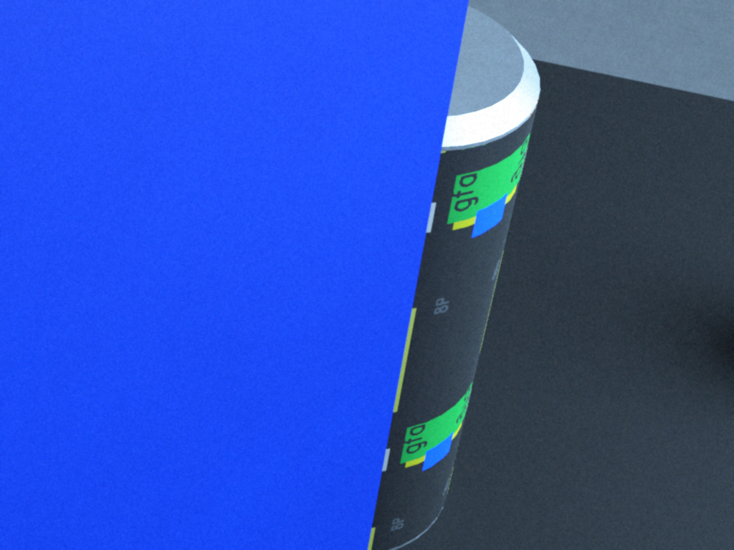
est. distance the spot at (125,435) to the spot at (447,425) (cm) ... 14.8
viewer distance to the spot at (447,425) (cm) ... 35.2
dist the spot at (44,485) to the spot at (702,154) (cm) ... 36.0
more distant: the spot at (44,485) or the spot at (702,154) ... spot at (702,154)
